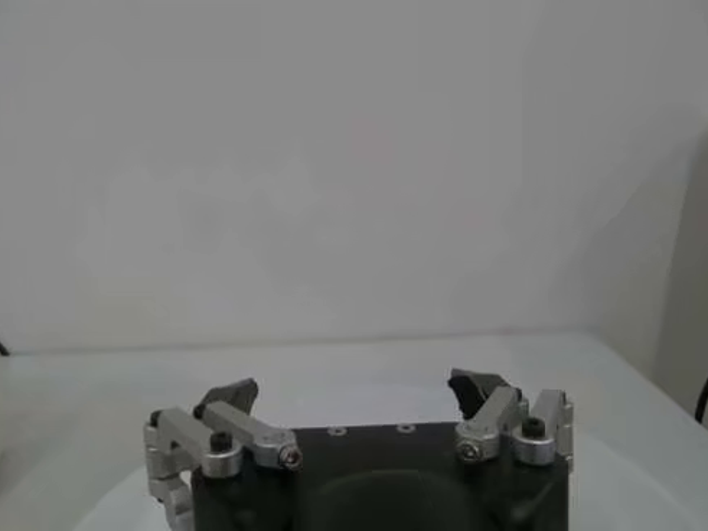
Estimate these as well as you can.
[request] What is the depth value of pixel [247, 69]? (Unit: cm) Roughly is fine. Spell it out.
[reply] forty-eight centimetres
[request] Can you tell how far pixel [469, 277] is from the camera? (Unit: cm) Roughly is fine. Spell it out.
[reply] fifty-three centimetres
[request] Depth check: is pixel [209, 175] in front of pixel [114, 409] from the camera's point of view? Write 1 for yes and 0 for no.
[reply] 0
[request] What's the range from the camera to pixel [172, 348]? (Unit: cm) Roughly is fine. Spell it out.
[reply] fifty-eight centimetres
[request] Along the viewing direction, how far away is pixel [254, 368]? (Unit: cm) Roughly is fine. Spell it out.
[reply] fifty-one centimetres
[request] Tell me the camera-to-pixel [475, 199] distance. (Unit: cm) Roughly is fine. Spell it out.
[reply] fifty-one centimetres
